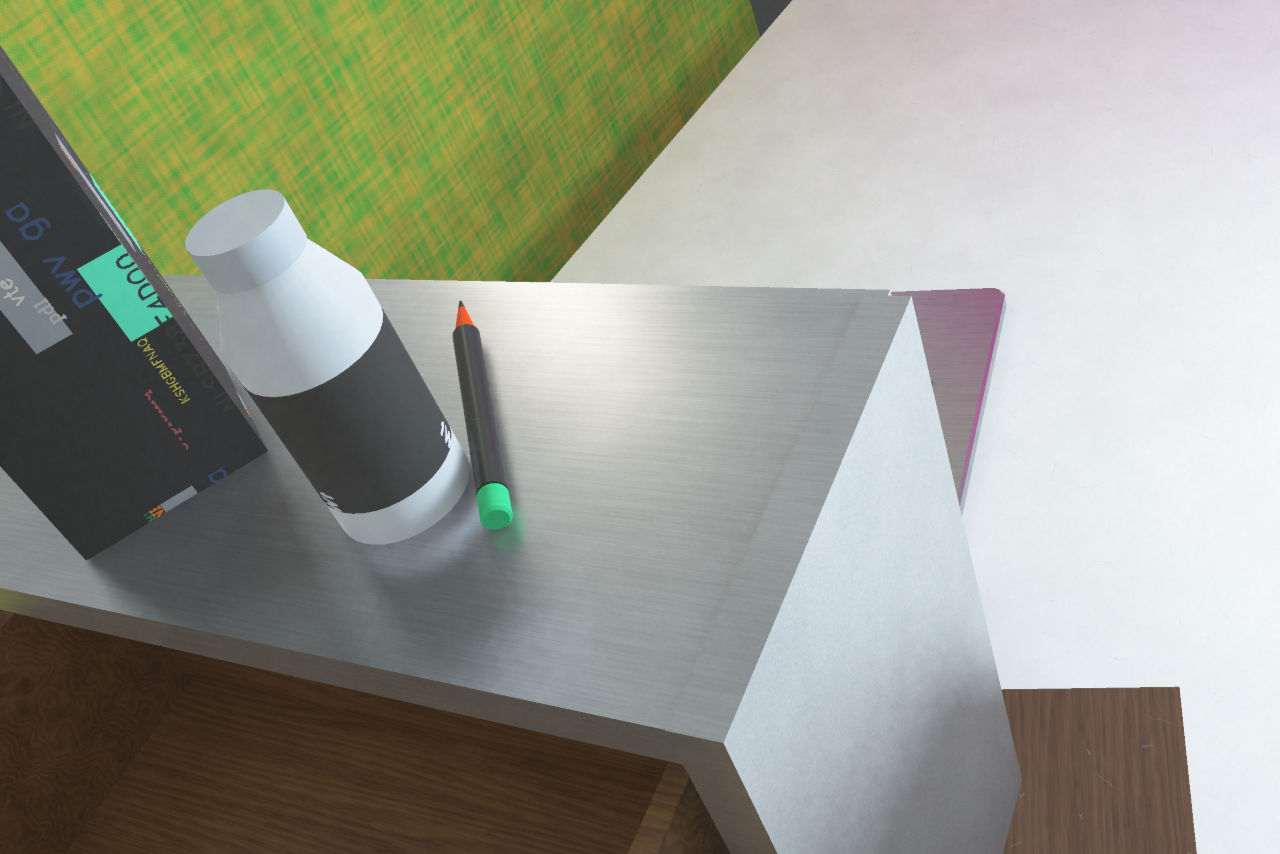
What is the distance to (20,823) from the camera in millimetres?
528

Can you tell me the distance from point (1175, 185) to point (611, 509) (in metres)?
0.637

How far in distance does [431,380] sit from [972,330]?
0.453 metres

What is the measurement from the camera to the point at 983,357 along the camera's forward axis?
0.801 meters

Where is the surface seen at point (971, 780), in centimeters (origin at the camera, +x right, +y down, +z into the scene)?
(13.4, 14.3, 52.9)

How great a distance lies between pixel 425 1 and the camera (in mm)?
1061

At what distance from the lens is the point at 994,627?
673mm

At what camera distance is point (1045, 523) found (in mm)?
710

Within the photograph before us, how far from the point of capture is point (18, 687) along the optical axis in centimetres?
52.3

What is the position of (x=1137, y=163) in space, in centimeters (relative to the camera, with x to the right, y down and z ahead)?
(34.6, -18.3, 90.8)

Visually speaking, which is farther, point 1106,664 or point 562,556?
point 1106,664

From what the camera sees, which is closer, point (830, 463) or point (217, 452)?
point (830, 463)

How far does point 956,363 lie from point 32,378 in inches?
21.61

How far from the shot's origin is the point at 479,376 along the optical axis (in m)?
0.448

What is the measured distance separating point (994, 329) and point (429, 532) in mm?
505

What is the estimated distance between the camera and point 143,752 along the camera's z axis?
1.888 feet

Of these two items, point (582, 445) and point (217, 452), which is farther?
point (217, 452)
